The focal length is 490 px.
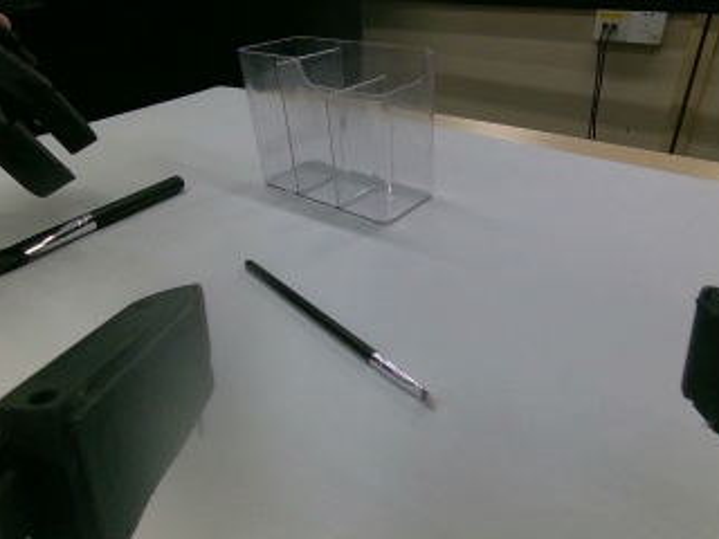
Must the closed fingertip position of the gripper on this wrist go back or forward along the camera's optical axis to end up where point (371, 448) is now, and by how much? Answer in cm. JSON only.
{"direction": "forward", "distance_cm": 7.2}

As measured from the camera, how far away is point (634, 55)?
1222 mm

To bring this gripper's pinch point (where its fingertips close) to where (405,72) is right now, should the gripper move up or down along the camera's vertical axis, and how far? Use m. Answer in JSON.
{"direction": "up", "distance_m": 0.135}

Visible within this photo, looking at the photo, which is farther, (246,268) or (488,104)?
(488,104)

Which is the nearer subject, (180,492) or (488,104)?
(180,492)

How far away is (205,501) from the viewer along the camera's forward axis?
17.2 centimetres

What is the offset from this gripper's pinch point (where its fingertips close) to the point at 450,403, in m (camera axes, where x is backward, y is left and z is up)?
(-0.086, -0.019, -0.048)

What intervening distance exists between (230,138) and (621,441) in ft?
1.44

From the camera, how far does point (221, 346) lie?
238 millimetres

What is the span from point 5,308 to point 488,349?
0.845 feet

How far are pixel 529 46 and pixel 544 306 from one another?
54.04 inches

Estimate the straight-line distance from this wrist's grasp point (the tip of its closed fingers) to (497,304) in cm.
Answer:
14.4

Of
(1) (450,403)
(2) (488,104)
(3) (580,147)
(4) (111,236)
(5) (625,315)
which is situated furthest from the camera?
(2) (488,104)

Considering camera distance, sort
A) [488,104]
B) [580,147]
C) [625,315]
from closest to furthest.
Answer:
[625,315], [580,147], [488,104]

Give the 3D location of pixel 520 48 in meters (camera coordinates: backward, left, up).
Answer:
(-1.388, -0.472, 0.650)

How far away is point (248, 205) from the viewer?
364mm

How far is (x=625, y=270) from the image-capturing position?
25.9 cm

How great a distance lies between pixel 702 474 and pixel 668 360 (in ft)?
0.19

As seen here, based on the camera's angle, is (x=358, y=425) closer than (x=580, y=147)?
Yes

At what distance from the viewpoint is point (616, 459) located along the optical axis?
16.7 cm

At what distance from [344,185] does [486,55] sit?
4.399 feet

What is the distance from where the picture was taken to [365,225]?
0.33 metres

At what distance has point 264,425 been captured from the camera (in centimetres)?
19.7

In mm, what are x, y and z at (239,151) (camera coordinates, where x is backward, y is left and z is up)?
(-462, 110, 109)

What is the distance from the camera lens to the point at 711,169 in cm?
40.7

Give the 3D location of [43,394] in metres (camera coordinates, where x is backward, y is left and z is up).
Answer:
(-0.058, 0.036, -0.014)

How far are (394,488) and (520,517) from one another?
1.68 inches
